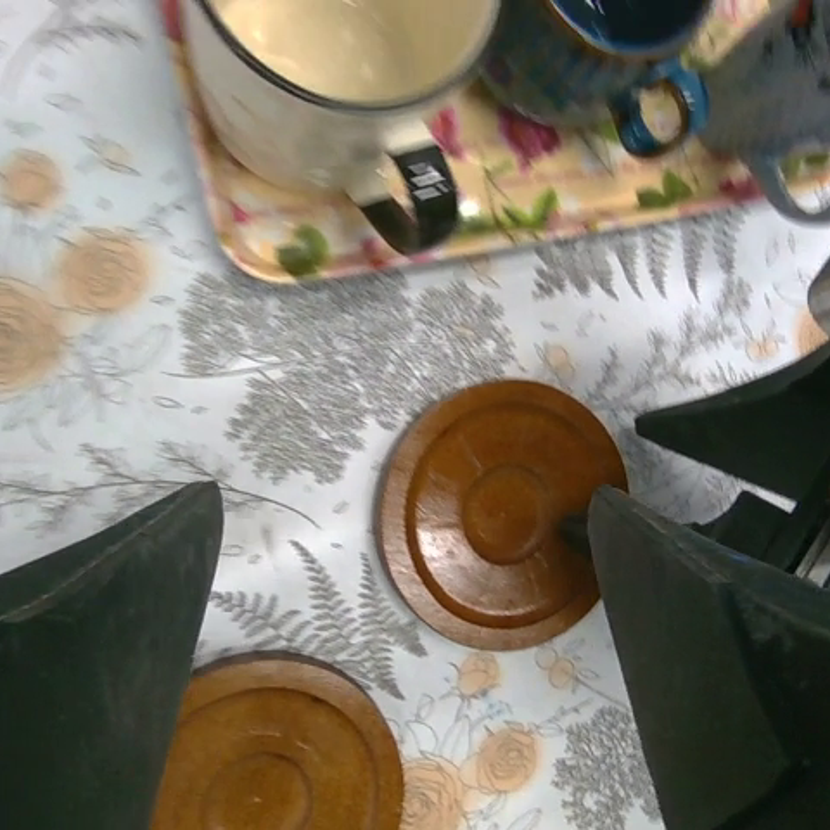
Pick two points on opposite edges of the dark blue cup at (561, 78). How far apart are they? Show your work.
Real span ≈ 7.7 cm
Opposite edges: (485, 78), (699, 78)
Apparent span = 699 - 485 = 214 px
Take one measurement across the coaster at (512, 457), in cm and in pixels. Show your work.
Real span ≈ 10.8 cm
Opposite edges: (465, 643), (531, 383)
Apparent span = √((531 - 465)² + (643 - 383)²) = 268 px
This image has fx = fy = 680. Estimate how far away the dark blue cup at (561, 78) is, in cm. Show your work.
Distance = focal length · real span / apparent span = 680 · 7.7 / 214 = 24.5 cm
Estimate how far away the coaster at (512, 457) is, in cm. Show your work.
Distance = focal length · real span / apparent span = 680 · 10.8 / 268 = 27.4 cm
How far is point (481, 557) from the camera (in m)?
0.277
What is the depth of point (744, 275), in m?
0.320
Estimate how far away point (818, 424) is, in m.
0.221
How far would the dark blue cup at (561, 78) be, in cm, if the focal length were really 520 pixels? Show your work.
Distance = focal length · real span / apparent span = 520 · 7.7 / 214 = 18.7 cm
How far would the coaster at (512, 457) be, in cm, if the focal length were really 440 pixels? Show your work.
Distance = focal length · real span / apparent span = 440 · 10.8 / 268 = 17.7 cm
